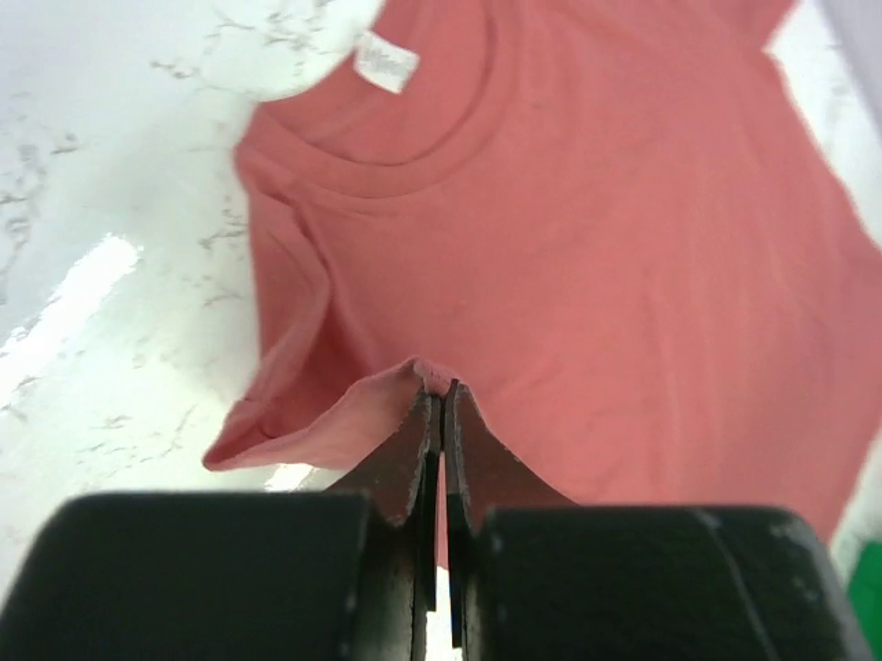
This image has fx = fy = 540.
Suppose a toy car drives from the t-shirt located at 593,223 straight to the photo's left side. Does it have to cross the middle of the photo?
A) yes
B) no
A
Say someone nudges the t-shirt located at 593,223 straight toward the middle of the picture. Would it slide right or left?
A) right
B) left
B
